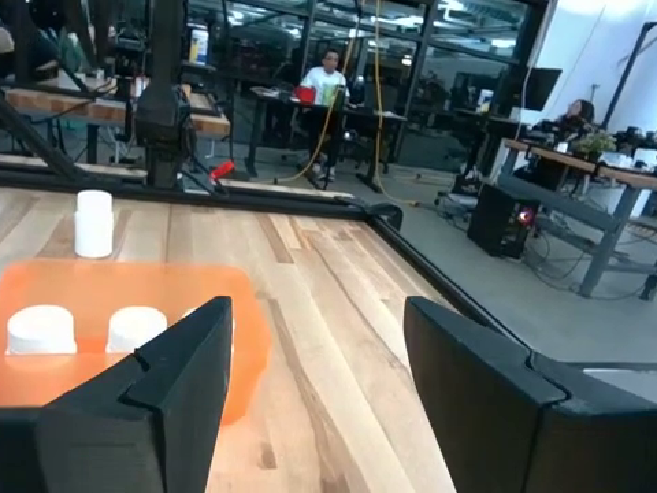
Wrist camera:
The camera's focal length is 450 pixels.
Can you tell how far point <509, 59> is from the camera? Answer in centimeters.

About 425.6 cm.

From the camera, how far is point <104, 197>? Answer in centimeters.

About 48.5 cm.

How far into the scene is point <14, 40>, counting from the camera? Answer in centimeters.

About 148.0 cm.

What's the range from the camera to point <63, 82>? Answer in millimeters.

About 1602 mm.

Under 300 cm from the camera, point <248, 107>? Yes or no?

No.

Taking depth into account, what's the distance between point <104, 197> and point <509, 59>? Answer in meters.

About 4.545 m.

